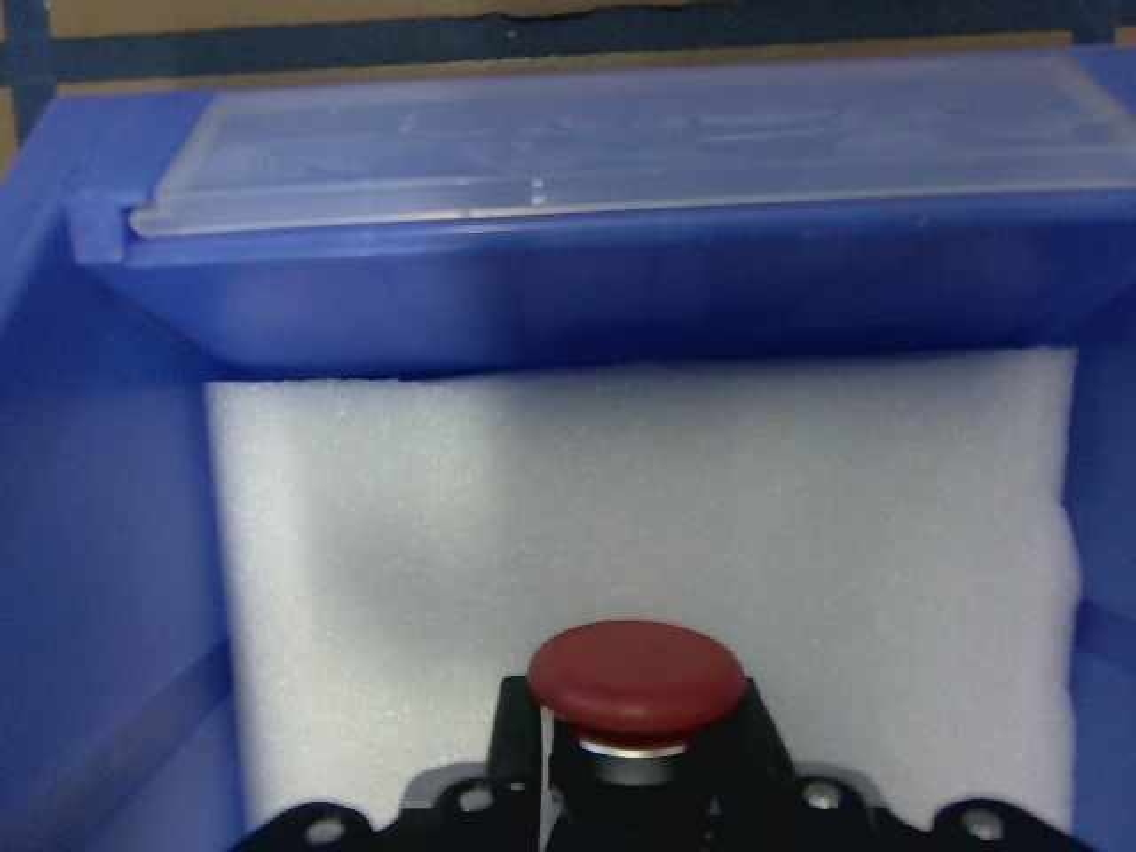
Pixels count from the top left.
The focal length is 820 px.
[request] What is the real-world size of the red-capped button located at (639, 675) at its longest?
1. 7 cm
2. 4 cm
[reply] 2.
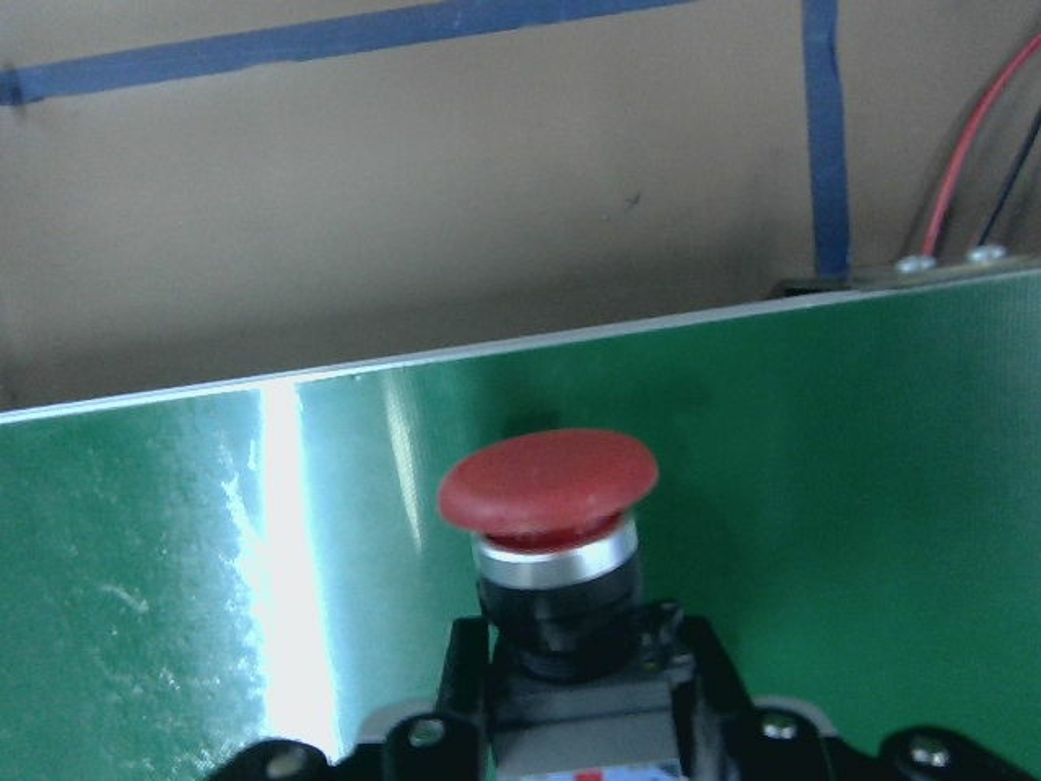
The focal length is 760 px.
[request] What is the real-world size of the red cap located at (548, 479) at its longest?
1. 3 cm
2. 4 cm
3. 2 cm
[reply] 2.
